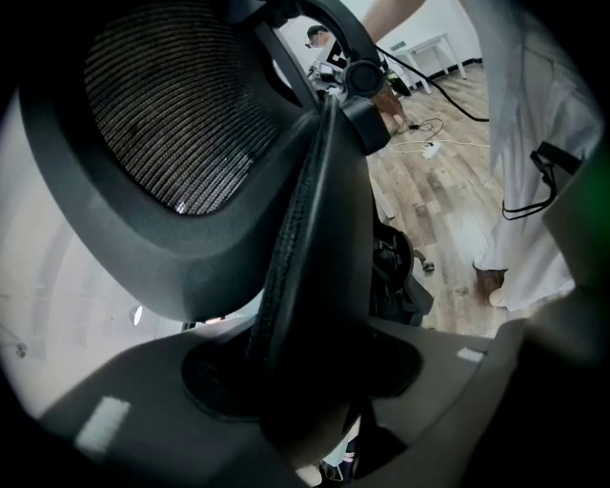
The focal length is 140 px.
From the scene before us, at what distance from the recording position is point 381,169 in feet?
4.540

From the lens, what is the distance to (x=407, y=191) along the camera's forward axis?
1065 mm

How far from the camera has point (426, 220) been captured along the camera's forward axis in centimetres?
86.5

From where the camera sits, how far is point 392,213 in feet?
3.562

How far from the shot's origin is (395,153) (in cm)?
130.2

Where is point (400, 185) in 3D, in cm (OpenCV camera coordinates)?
(89.4, -55.0, 113.7)

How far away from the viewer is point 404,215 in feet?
3.348

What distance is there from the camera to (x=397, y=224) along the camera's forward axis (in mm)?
1041

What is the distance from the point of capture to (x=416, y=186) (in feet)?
3.322

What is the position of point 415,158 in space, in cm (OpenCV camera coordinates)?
(109.3, -85.1, 109.0)

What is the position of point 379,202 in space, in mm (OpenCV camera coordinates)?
(568, -317, 993)

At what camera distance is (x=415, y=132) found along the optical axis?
1155 millimetres
